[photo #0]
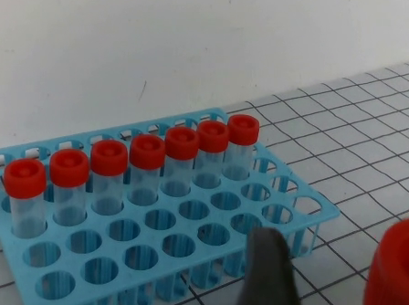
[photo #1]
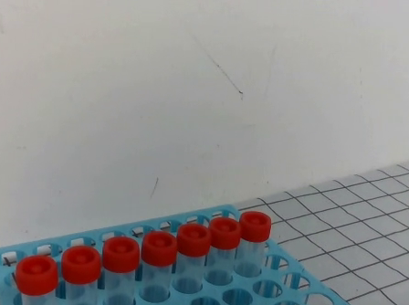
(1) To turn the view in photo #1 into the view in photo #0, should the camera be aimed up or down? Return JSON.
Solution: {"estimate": "down"}
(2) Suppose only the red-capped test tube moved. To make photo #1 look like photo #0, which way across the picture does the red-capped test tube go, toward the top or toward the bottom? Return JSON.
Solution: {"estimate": "toward the top"}
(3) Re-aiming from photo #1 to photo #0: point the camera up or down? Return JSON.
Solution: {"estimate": "down"}
